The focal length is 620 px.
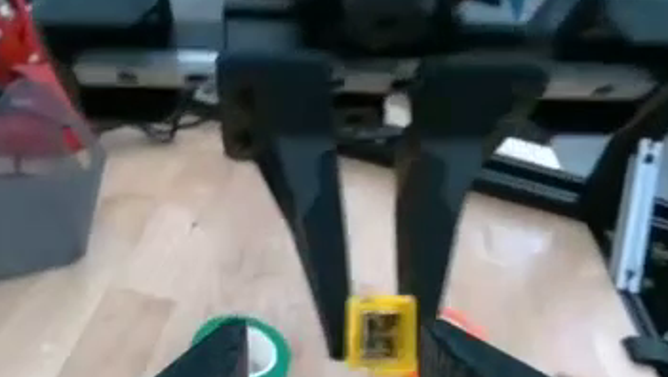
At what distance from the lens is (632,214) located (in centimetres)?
62.4

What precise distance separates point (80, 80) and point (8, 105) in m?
0.335

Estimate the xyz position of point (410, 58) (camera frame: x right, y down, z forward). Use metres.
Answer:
(0.021, -0.037, 0.182)

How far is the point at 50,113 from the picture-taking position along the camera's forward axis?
0.460m

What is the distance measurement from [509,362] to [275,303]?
369mm

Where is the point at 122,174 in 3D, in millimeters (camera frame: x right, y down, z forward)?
(-186, -13, 530)

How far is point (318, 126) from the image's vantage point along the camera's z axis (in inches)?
6.35

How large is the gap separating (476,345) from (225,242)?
41.1 centimetres

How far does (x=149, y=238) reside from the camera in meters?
0.467

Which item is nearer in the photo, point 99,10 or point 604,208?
point 99,10

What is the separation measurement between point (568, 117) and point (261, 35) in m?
0.108

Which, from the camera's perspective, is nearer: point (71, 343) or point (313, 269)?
point (313, 269)

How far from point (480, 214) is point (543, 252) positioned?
70 mm

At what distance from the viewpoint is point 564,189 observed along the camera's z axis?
0.707 meters

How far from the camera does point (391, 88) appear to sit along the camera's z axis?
18.8cm

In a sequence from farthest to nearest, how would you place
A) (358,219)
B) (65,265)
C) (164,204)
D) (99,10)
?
(358,219)
(164,204)
(65,265)
(99,10)

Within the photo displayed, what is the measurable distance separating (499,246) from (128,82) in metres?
0.479

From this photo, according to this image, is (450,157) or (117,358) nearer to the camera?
(450,157)

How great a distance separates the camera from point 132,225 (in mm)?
475

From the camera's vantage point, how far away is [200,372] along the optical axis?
3.15 inches

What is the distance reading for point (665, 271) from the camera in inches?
27.63

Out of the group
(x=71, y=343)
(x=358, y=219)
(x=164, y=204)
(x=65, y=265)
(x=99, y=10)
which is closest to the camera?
(x=99, y=10)

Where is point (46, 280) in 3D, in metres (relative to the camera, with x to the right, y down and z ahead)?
(-0.196, 0.063, 0.400)
